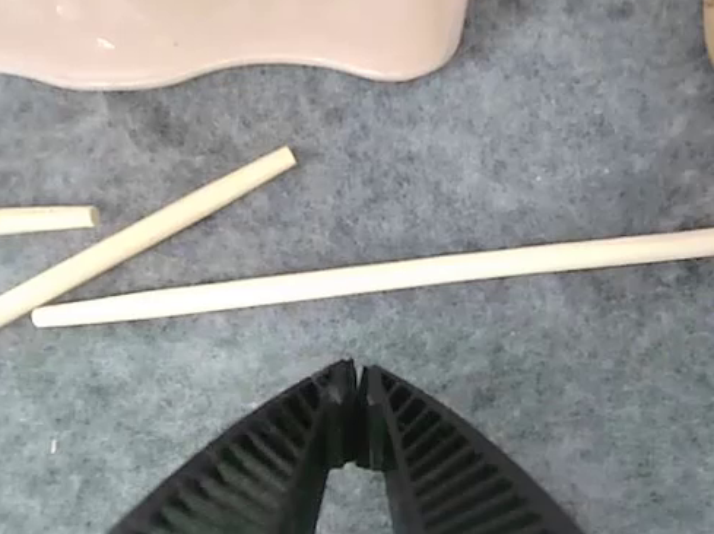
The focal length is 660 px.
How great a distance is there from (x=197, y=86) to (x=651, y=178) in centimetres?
10.2

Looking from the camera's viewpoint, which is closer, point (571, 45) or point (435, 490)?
point (435, 490)

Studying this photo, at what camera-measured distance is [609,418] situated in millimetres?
134

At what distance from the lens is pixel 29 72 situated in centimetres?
15.2

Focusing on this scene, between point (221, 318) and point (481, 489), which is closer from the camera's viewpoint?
point (481, 489)

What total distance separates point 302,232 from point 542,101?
6.0cm

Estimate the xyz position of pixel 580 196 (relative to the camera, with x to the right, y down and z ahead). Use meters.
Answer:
(0.049, -0.015, 0.141)

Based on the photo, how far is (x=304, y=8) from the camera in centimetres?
15.0

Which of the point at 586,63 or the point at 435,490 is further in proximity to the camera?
the point at 586,63

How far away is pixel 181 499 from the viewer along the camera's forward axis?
0.094m

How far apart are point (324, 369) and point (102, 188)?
0.063 meters

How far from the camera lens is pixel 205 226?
146 mm

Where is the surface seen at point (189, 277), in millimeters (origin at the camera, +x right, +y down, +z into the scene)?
(-36, 2, 145)

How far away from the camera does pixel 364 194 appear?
0.145 meters

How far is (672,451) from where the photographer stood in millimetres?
132

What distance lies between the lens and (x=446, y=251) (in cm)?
14.2

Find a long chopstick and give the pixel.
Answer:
(451, 269)
